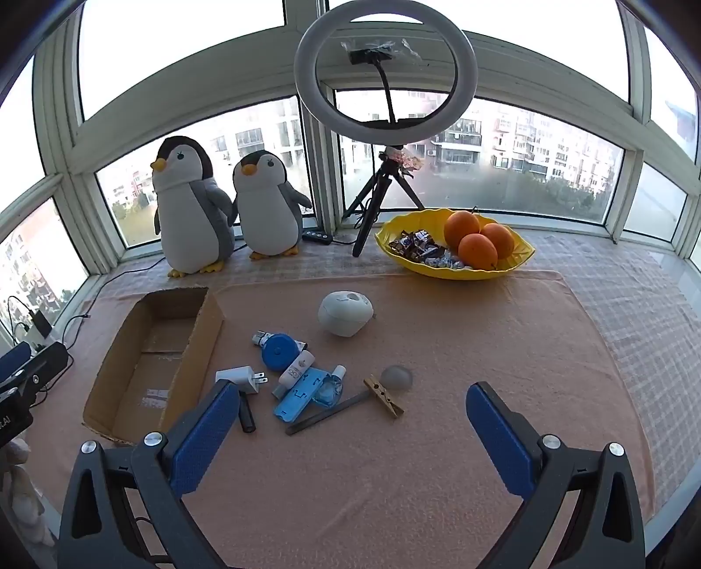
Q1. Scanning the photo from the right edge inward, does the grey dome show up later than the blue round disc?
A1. no

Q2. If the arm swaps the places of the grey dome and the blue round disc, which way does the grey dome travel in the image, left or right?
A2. left

